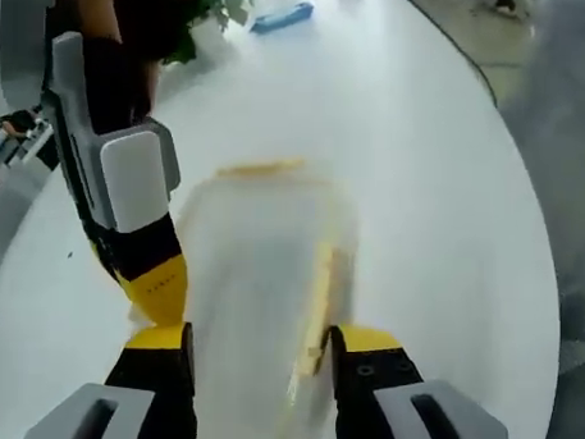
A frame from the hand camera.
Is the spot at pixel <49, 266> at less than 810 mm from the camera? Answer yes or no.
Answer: yes
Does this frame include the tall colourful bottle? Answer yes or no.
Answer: no
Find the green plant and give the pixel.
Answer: <202, 7>
